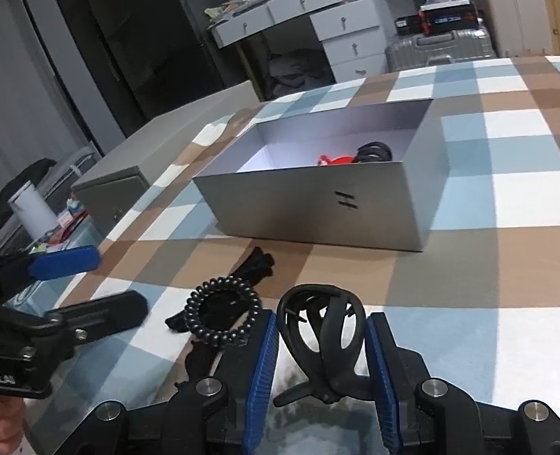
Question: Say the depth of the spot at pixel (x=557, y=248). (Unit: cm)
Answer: 14.9 centimeters

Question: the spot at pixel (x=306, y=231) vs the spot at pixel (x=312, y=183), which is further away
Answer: the spot at pixel (x=306, y=231)

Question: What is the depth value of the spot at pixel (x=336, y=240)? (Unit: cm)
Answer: 23.2 centimeters

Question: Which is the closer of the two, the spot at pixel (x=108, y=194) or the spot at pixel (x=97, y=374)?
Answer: the spot at pixel (x=97, y=374)

